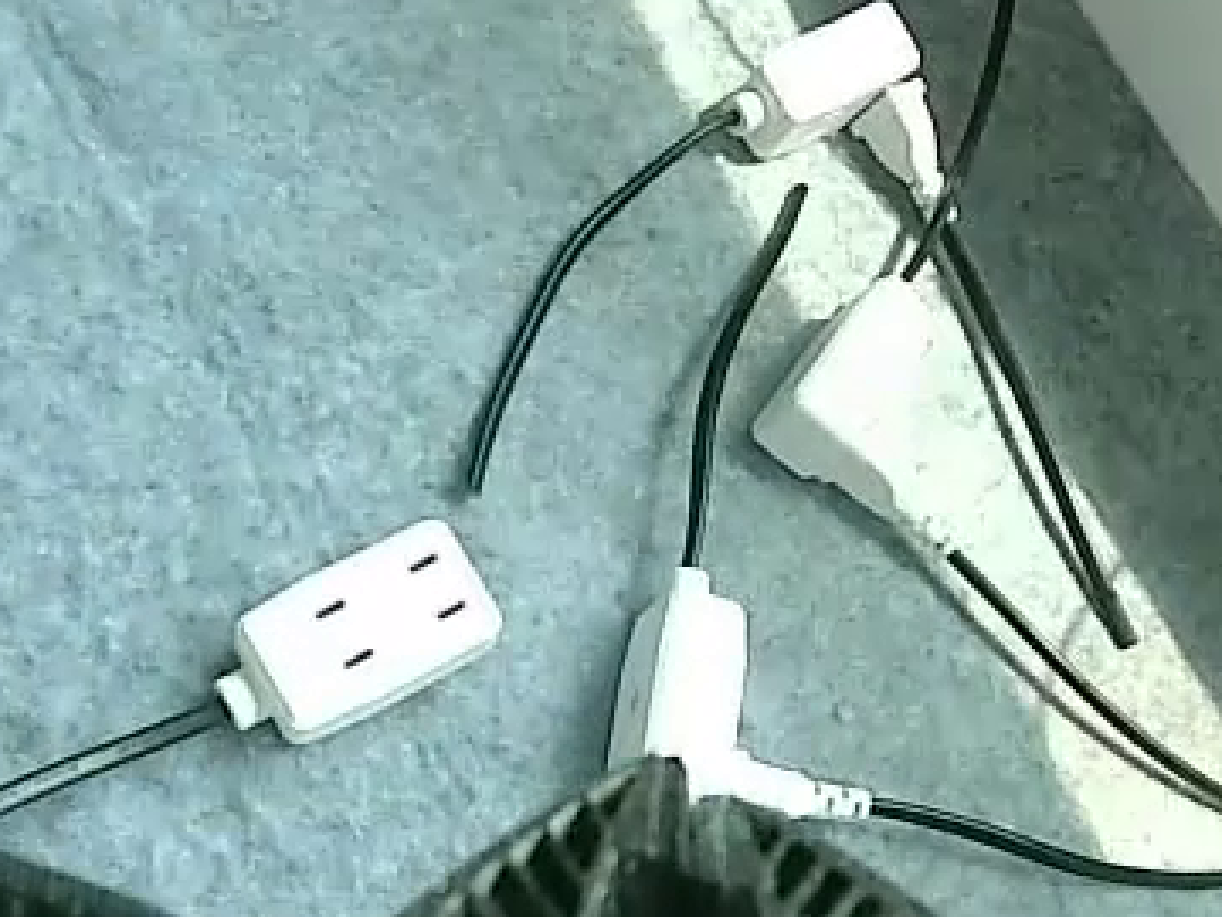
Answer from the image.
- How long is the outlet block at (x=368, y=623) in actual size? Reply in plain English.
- Approximately 4.9cm.
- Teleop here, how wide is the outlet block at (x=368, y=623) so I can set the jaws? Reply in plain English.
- Best guess: 2.9cm.
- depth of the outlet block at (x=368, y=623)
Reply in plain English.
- 29.1cm, roughly.
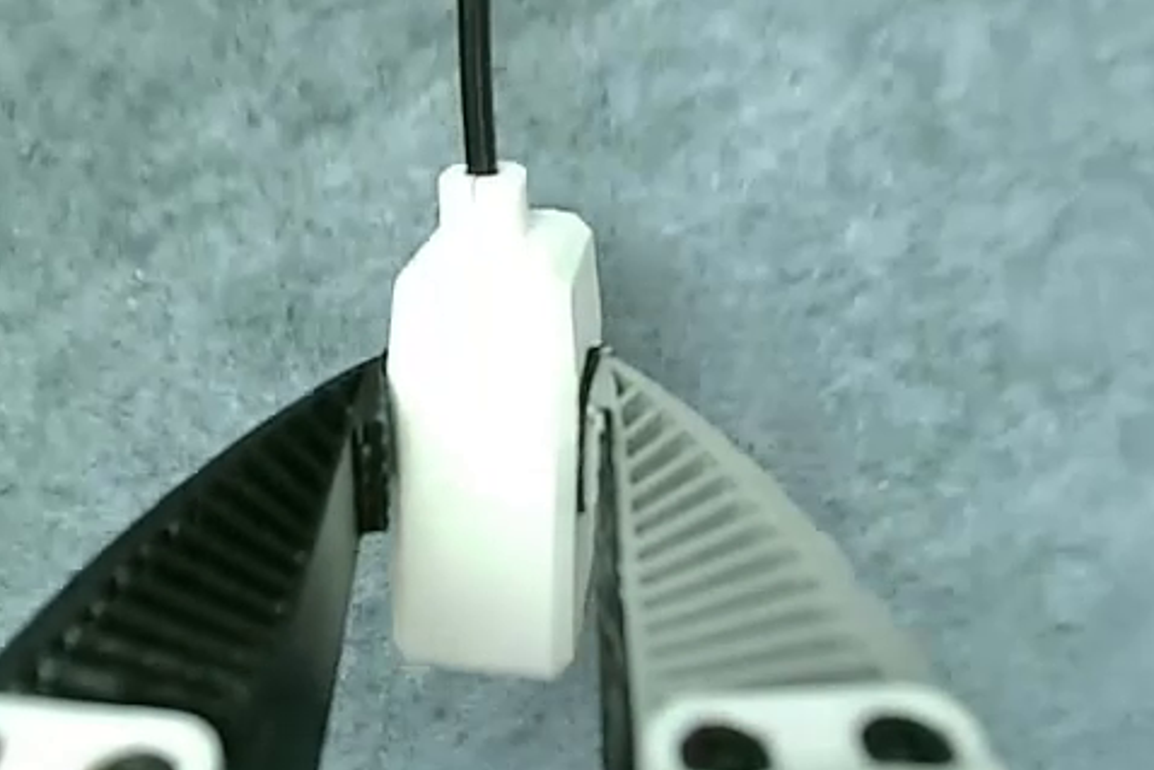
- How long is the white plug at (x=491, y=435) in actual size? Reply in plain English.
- Approximately 6.1cm.
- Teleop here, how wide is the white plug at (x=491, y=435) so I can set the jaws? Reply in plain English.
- Best guess: 2.2cm.
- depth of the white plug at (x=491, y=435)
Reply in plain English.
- 12.6cm, roughly.
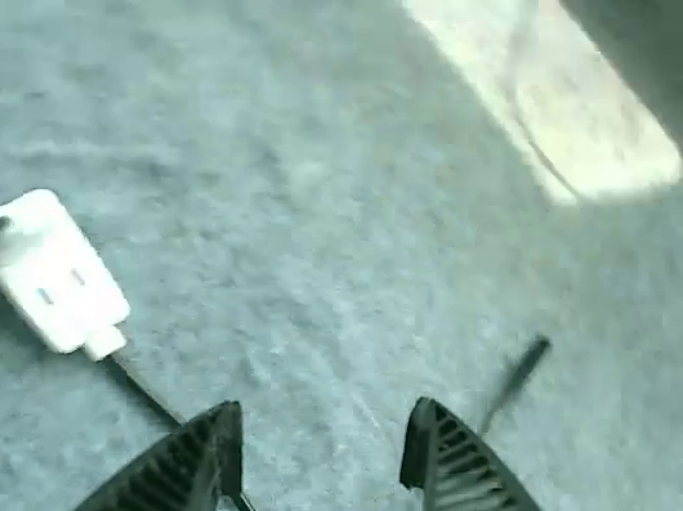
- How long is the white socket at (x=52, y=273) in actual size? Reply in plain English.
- Approximately 5.9cm.
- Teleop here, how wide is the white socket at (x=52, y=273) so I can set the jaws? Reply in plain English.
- Best guess: 3.1cm.
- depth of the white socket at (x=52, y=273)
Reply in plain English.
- 18.7cm, roughly.
